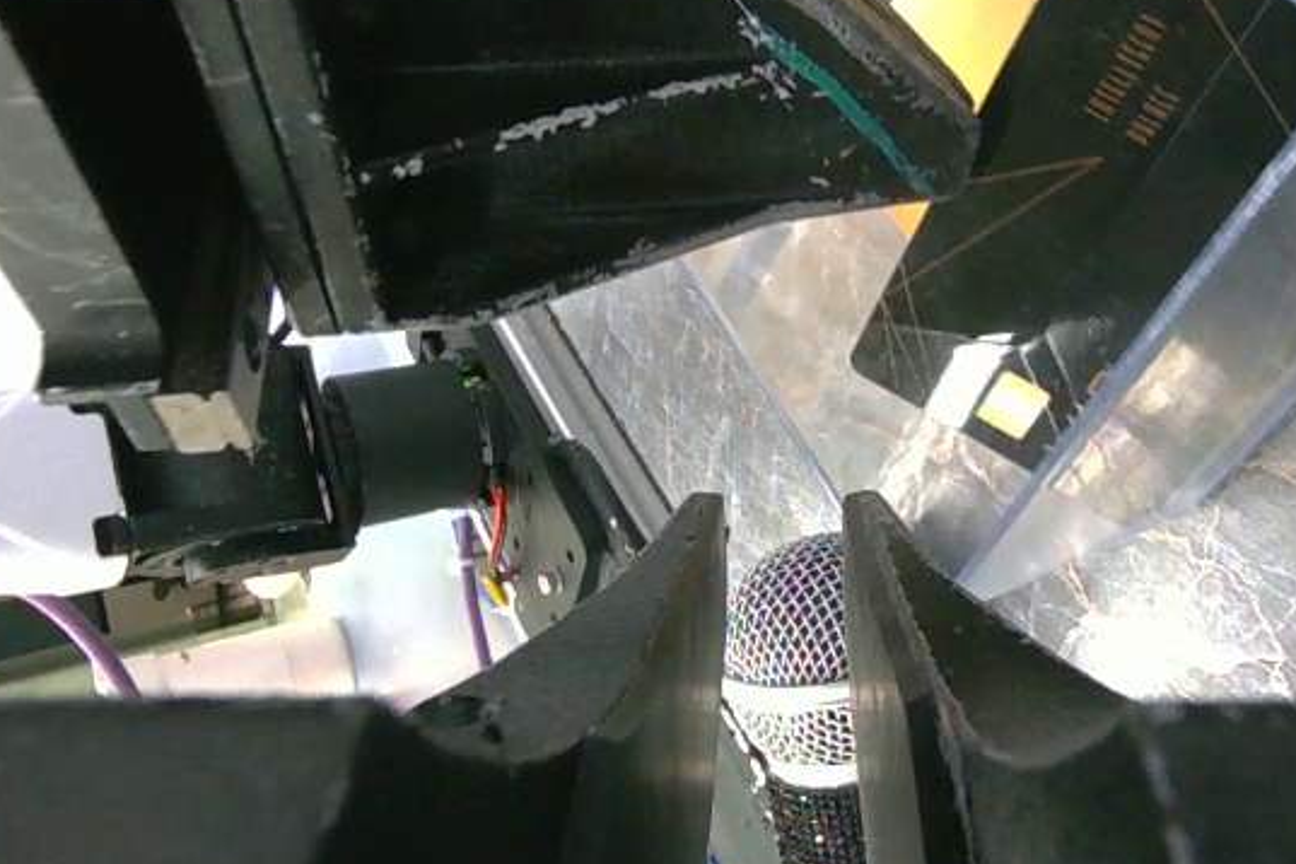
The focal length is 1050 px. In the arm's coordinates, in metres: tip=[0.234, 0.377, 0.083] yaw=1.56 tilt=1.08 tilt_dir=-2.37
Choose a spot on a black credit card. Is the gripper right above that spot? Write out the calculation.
Black credit card: pixel (1157, 88)
Going straight down, the gripper lands at: (1109, 434)
Gap right in the image ~ 0.019 m
Gap up in the image ~ 0.060 m
Image right, in the arm's axes = (cos(yaw), sin(yaw)) = (cos(1.56), sin(1.56)) = (0.011, 1.000)
Image up, in the arm's axes = (-sin(yaw), cos(yaw)) = (-1.000, 0.011)
Move = gap right * image right + gap up * image up = 0.019 * (0.011, 1.000) + 0.060 * (-1.000, 0.011) = (-0.060, 0.020) m
Goal = tip + move = (0.234, 0.377) + (-0.060, 0.020) = (0.174, 0.397) m
Length of the move = sqrt((-0.060)**2 + 0.020**2) = 0.063 m
Lined up (within 0.02 m)? 0.063 >= 0.02, so no
